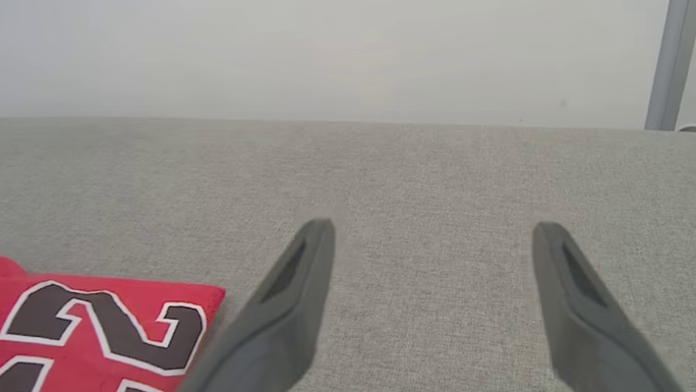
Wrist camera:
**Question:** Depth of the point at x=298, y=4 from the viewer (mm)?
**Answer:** 607 mm

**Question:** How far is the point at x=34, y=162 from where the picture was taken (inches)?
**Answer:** 19.8 in

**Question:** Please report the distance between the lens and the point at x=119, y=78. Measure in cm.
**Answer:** 73.0 cm

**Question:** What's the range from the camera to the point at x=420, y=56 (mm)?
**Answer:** 604 mm

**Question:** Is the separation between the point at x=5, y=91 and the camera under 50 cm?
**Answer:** no

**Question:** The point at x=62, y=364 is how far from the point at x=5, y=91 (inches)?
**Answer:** 27.9 in

